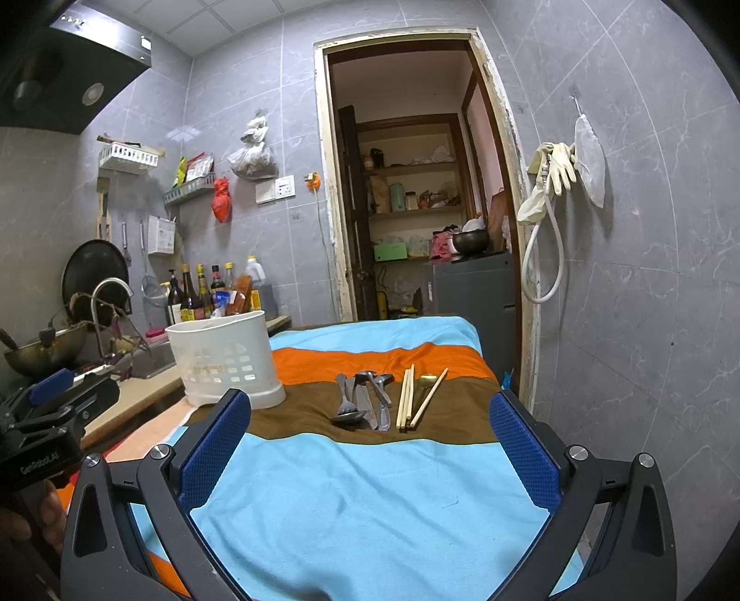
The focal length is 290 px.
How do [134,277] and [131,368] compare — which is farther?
[134,277]

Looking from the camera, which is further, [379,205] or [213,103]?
[379,205]

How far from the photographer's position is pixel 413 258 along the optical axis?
7.186ft

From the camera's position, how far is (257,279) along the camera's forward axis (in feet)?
3.31

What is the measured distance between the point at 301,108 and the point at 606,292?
4.205 feet

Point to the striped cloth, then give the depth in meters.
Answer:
(370, 499), 0.186 meters

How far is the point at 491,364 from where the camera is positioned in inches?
54.56

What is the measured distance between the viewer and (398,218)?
2.27 m

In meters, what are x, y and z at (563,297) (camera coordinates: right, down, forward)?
(0.738, -0.040, 0.889)

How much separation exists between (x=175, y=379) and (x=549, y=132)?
1.35 metres

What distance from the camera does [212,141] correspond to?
1.01 meters

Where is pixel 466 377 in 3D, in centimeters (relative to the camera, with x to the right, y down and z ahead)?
(14.7, 10.1, 39.4)

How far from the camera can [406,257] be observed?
2.13m

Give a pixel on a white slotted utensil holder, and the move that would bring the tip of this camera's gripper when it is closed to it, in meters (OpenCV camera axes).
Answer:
(227, 358), offset (-0.190, 0.031, 0.217)

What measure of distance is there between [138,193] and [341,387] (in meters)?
1.17

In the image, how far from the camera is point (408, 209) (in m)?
2.19

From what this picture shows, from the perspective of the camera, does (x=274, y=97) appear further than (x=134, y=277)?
Yes

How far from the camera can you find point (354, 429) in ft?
0.96

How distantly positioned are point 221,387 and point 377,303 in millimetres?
1581
